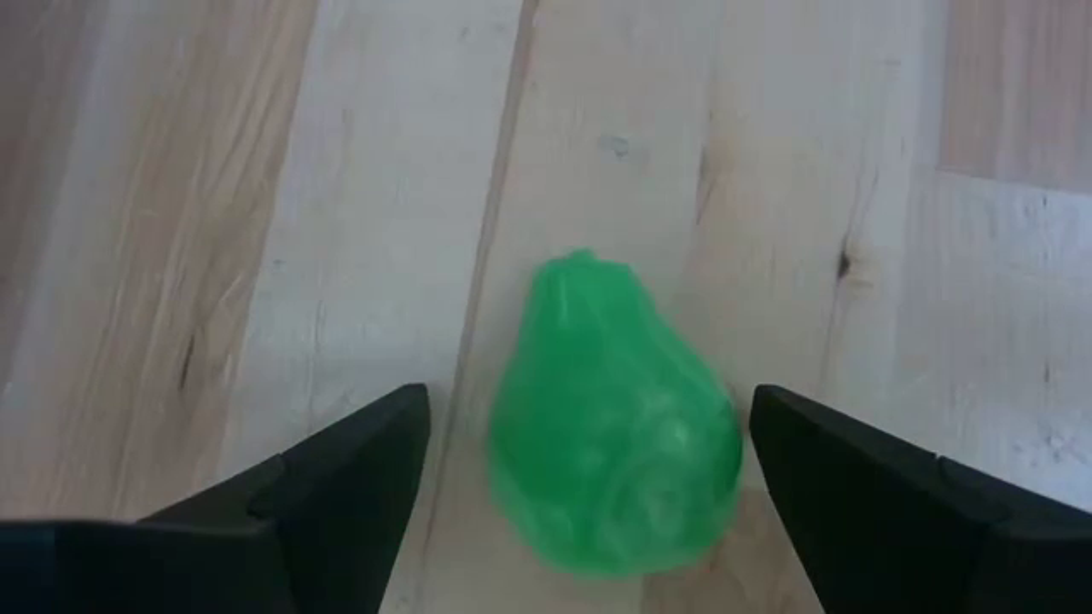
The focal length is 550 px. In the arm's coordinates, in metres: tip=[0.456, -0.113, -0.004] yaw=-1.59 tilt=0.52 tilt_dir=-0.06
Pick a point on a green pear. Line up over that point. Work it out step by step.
Green pear: pixel (616, 423)
Going straight down, the gripper lands at: (600, 408)
Gap right in the image ≈ 0.001 m
Gap up in the image ≈ -0.003 m
Image right, in the arm's axes = (cos(yaw), sin(yaw)) = (cos(-1.59), sin(-1.59)) = (-0.019, -1.000)
Image up, in the arm's axes = (-sin(yaw), cos(yaw)) = (1.000, -0.019)
Move = gap right × image right + gap up × image up = 0.001 × (-0.019, -1.000) + (-0.003) × (1.000, -0.019) = (-0.003, -0.001) m
Target = tip + move = (0.456, -0.113) + (-0.003, -0.001) = (0.453, -0.114) m
Length of the move = √((-0.003)² + (-0.001)²) = 0.003 m
Lined up to begin with (within 0.02 m)? 0.003 < 0.02, so yes
